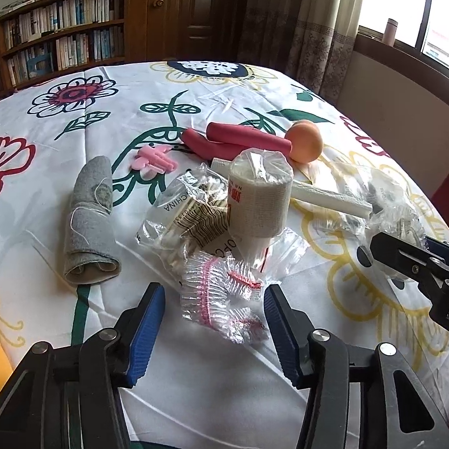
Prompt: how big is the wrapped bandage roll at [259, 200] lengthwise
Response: 7 cm

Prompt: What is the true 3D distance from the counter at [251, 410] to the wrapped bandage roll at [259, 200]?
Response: 11 cm

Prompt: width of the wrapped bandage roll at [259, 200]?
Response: 3 cm

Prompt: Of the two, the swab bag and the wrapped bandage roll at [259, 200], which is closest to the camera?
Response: the wrapped bandage roll

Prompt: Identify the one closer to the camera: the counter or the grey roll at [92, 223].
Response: the counter

